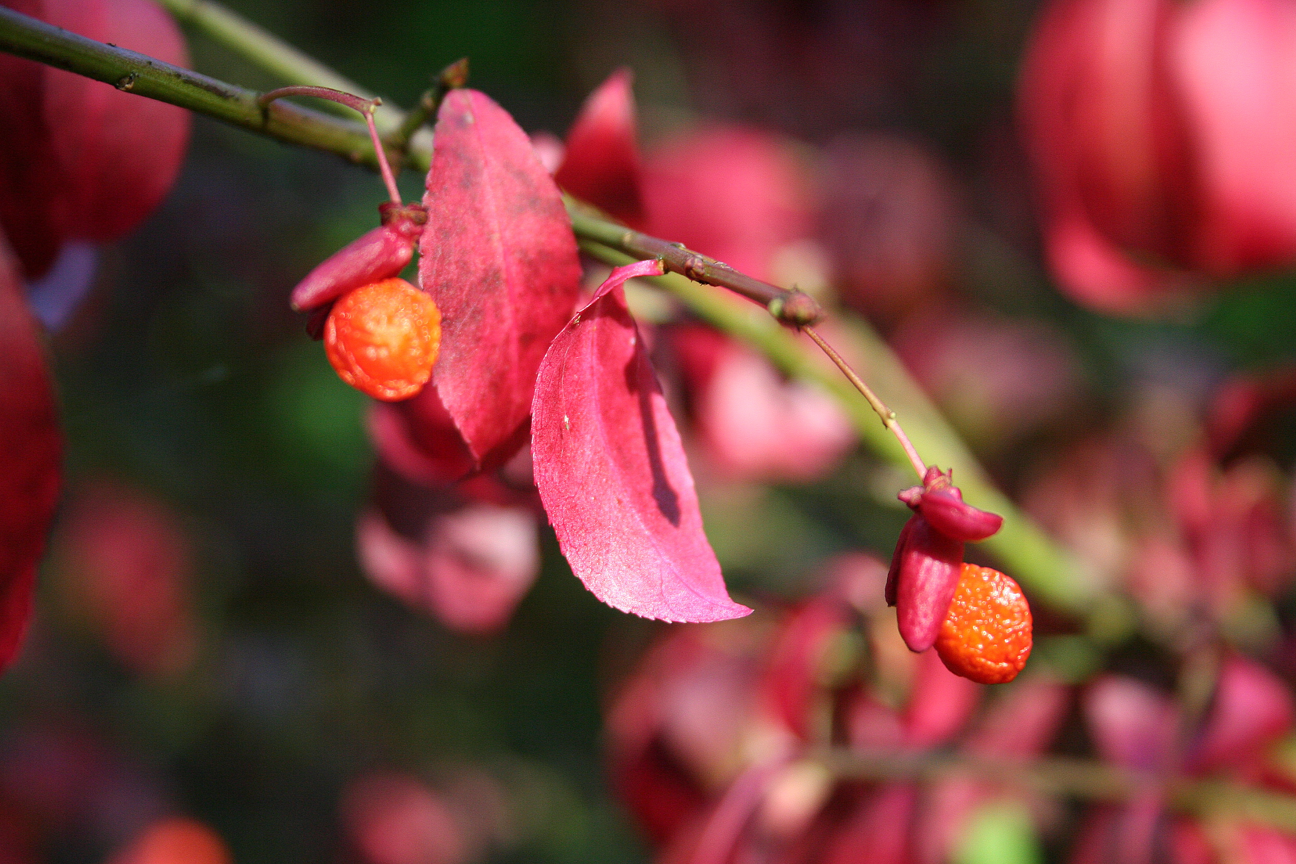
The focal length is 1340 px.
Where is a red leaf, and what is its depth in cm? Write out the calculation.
Pixel: (494, 268)
Edge pixels: (484, 95), (499, 447)
Span in the image = √((499 − 484)² + (447 − 95)²) = 352 px
Physical span ≈ 2.2 cm
Distance = focal length × physical span / span in the image = 1340 × 2.2 / 352 = 8.4 cm
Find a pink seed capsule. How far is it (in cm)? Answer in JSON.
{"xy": [364, 258], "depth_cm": 7.5}
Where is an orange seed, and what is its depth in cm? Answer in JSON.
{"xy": [384, 338], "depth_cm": 7.5}
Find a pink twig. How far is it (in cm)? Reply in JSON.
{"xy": [349, 103], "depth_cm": 7.7}
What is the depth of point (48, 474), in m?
0.095
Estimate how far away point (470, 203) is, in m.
0.081
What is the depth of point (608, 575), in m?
0.080
